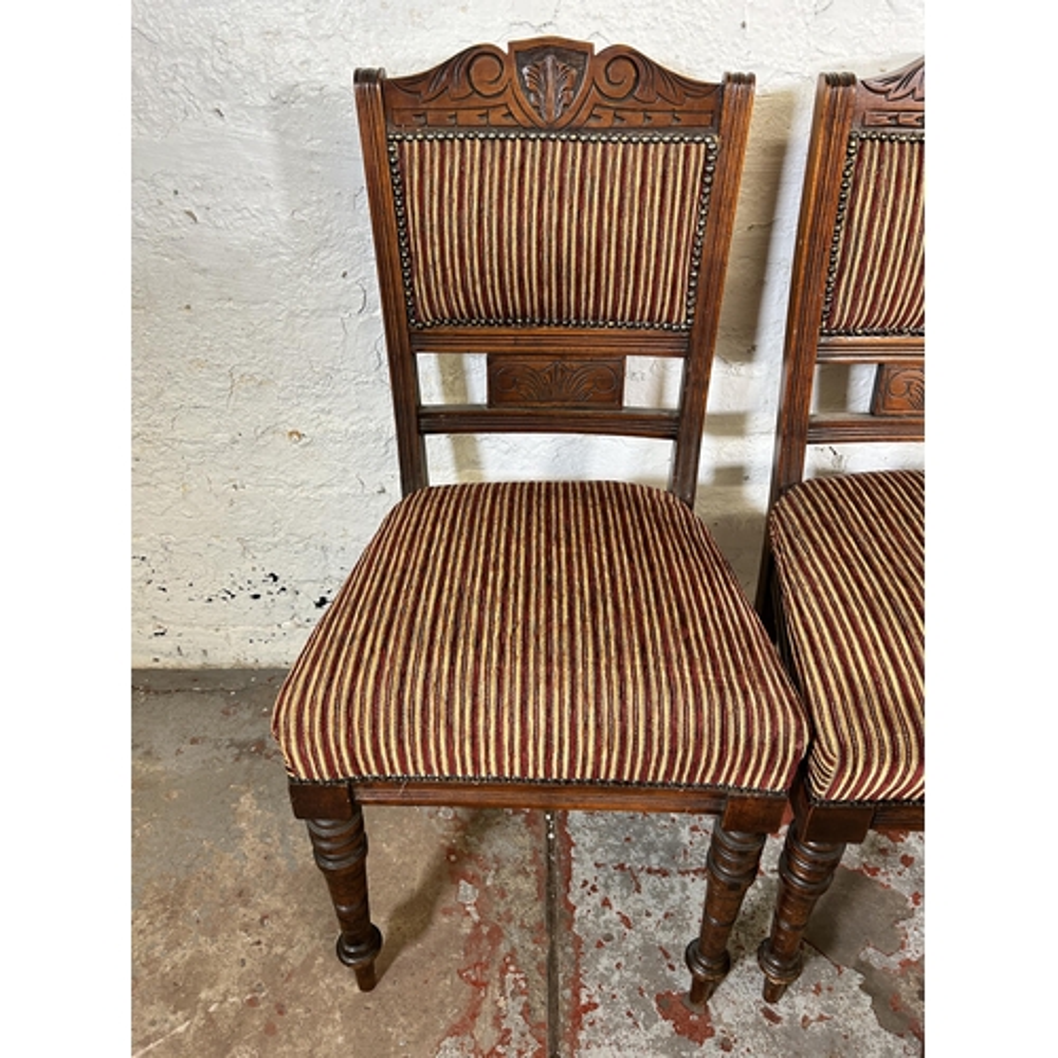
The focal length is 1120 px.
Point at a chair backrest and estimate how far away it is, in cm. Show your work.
Location: (551, 238)
Edge pixels: (546, 39), (555, 432)
Apparent size = √((555 - 546)² + (432 - 39)²) = 393 px
Physical size ≈ 39.7 cm
Distance from the camera = focal length × physical size / apparent size = 1120 × 39.7 / 393 = 113.1 cm
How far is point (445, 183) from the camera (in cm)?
110.9
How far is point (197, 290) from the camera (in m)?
1.303
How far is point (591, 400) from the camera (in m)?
1.246
